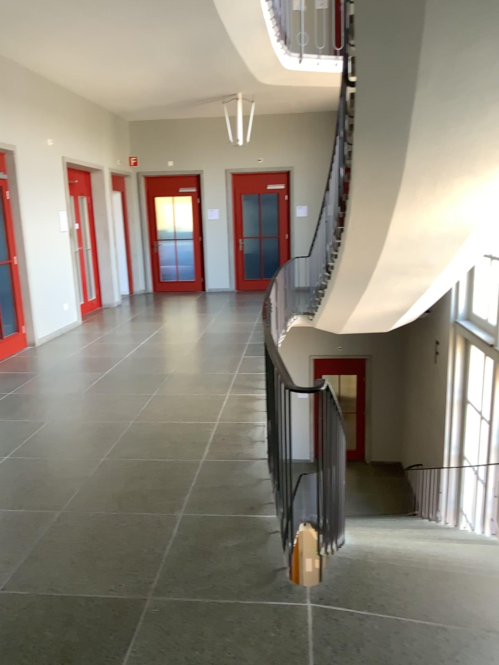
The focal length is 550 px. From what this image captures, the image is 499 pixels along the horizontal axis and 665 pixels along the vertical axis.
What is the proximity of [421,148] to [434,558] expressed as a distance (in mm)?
2755

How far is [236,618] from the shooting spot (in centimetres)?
223

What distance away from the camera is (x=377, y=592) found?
92.7 inches

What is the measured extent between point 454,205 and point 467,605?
3.35m

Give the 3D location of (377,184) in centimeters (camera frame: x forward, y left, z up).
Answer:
(448, -104, 114)

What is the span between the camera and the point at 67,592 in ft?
7.92

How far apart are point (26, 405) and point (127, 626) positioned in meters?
2.99

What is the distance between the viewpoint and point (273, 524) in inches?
115

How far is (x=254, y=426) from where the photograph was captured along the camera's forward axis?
425cm

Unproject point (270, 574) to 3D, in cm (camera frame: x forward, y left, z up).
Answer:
(250, -10, -113)

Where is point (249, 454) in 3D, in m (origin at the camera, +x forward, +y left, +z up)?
(3.76, -0.01, -0.88)

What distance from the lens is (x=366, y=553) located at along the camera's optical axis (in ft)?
9.02

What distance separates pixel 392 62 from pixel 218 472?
273cm

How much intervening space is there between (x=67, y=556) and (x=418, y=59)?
3.30 metres

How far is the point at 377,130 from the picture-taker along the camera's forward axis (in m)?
3.92

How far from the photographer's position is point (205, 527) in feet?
9.50

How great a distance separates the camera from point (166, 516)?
9.85 feet

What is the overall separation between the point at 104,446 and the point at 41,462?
0.42m
